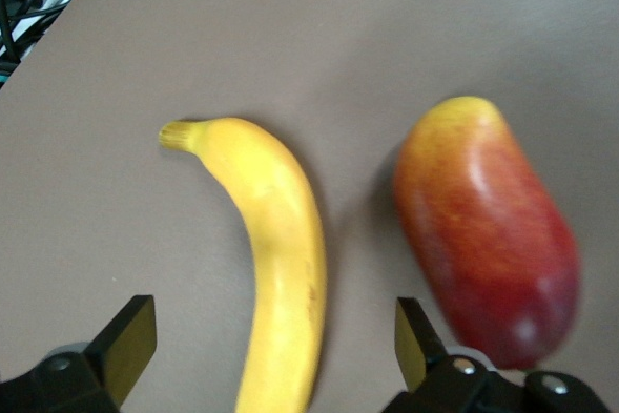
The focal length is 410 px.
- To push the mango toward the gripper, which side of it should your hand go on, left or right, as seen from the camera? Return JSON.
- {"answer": "right"}
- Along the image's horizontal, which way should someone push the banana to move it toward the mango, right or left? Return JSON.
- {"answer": "right"}
